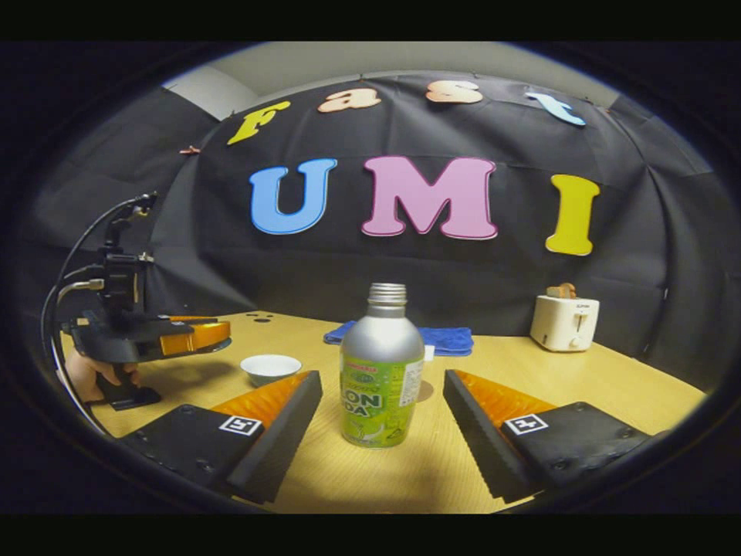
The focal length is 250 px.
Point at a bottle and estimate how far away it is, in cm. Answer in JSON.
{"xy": [383, 350], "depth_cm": 16.1}
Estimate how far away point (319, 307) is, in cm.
72.6
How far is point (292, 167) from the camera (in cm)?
65.8
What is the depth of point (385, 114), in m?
0.57
